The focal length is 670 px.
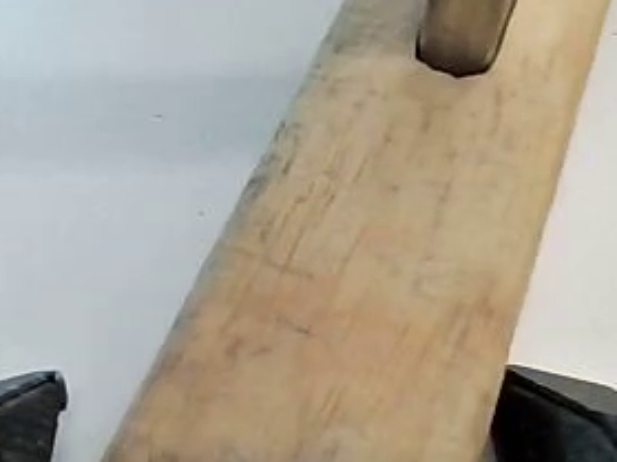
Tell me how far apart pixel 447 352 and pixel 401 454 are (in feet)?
0.047

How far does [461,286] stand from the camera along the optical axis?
0.278 feet

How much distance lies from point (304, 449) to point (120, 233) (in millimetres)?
62

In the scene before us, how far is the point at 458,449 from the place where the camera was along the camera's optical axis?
72 millimetres

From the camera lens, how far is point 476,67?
0.106 meters

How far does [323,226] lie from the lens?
89mm

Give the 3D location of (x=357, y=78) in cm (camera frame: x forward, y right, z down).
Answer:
(10.6, 0.7, -2.2)

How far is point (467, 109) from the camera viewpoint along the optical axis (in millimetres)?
102

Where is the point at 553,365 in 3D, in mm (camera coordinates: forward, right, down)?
(101, 37, 20)

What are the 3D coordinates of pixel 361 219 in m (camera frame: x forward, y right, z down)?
(0.090, 0.007, -0.001)

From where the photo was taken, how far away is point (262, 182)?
95 millimetres

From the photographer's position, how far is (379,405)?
7.4 cm

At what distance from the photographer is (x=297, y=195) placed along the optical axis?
0.305ft

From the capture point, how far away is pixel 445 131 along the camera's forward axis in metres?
0.099
